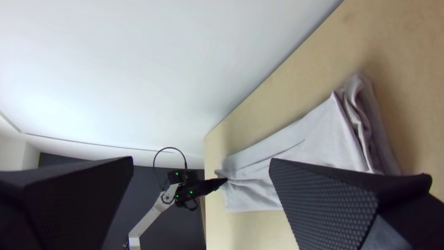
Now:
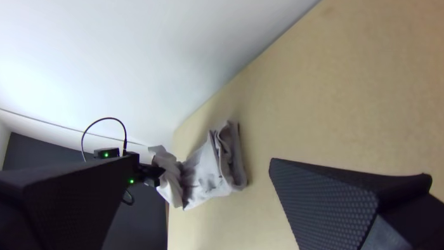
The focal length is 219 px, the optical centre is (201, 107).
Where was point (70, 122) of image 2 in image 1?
[100, 139]
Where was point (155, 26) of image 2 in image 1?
[174, 48]
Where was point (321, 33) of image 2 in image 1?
[342, 42]
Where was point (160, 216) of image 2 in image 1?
[197, 218]
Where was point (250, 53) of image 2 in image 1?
[272, 62]
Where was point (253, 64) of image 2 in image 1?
[276, 73]
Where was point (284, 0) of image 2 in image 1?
[301, 8]
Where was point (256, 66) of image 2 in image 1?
[279, 75]
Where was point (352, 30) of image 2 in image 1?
[372, 39]
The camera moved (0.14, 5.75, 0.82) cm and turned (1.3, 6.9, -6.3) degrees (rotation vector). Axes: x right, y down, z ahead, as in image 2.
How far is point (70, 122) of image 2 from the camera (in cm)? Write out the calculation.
Match in image 1: (100, 139)
Lens distortion: too large to triangulate
Depth ~ 107.5 cm
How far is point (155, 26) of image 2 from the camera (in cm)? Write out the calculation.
Match in image 1: (174, 48)
Lens distortion: too large to triangulate
Depth ~ 50.8 cm
